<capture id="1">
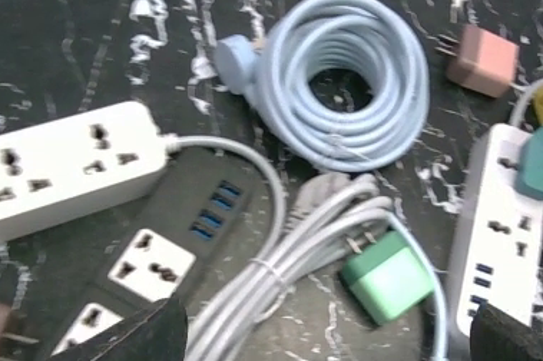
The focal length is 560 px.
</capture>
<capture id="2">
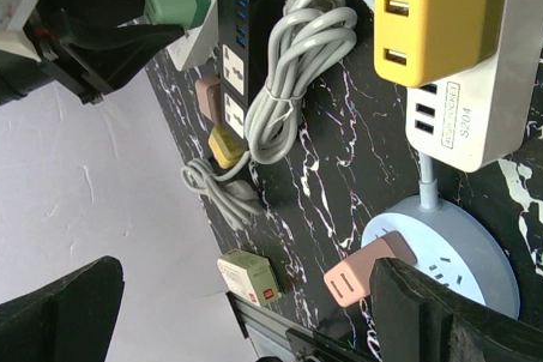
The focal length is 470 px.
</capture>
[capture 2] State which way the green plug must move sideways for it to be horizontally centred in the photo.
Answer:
right
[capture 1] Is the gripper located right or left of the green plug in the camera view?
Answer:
left
